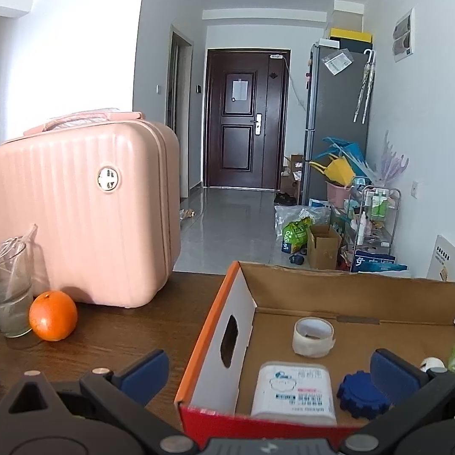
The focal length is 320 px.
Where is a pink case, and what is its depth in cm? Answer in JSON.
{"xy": [78, 212], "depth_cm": 31.0}
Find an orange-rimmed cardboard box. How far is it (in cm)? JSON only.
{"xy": [357, 297], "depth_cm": 38.6}
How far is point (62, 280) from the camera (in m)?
0.352
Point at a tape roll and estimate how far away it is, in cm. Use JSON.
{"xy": [313, 337], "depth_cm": 34.6}
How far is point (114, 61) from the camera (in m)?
1.893
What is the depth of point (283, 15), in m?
3.150
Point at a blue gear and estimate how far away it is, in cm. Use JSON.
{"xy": [361, 394], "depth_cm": 26.3}
